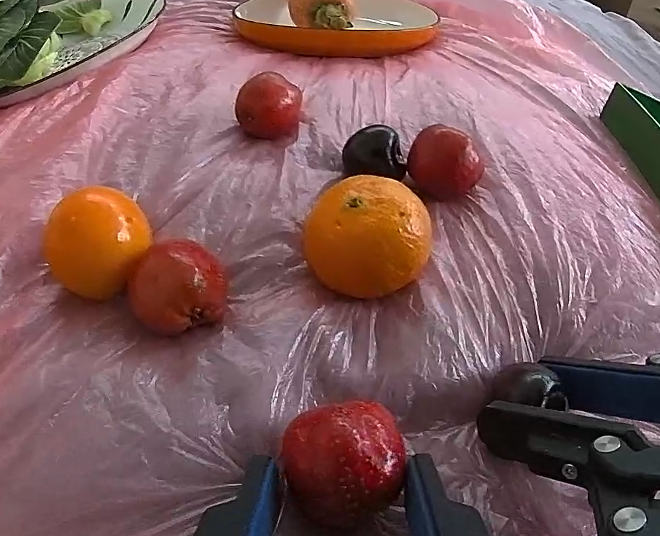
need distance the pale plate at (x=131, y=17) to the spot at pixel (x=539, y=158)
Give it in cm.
around 38.3 cm

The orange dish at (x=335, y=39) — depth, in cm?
around 29.0 cm

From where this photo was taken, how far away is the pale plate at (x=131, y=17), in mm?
around 359 mm

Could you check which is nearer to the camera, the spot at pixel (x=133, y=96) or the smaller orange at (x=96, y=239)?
the smaller orange at (x=96, y=239)

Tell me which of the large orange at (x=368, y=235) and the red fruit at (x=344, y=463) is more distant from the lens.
the large orange

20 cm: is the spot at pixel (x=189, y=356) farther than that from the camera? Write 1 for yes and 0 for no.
0

